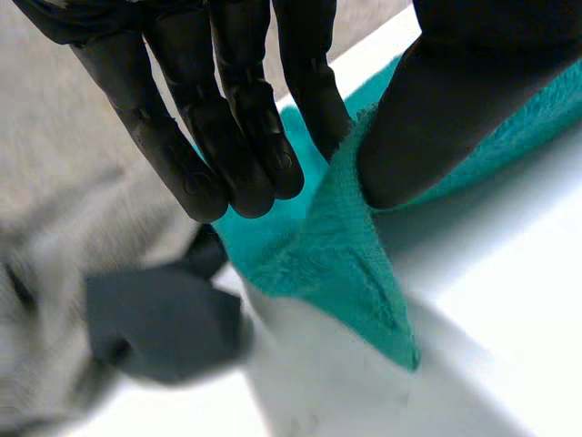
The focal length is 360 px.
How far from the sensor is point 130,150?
60.1cm

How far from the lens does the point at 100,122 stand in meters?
0.573

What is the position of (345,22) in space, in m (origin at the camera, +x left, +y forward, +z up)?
(-0.103, 0.686, 0.385)

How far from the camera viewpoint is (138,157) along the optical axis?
60.6 cm

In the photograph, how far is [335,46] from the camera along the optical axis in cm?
69.2

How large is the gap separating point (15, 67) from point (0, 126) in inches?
3.42

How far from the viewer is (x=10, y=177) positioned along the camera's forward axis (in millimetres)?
541

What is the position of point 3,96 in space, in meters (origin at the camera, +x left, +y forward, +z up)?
(0.418, 0.513, 0.182)

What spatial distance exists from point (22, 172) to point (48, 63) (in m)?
0.169

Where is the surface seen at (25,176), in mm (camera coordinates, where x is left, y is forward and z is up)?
(413, 548, 70)

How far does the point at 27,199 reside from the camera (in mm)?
559

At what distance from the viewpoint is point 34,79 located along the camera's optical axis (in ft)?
1.711

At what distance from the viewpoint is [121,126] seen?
23.11 inches

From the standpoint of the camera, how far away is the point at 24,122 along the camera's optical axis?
0.529 meters

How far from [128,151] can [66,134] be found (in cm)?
9.2
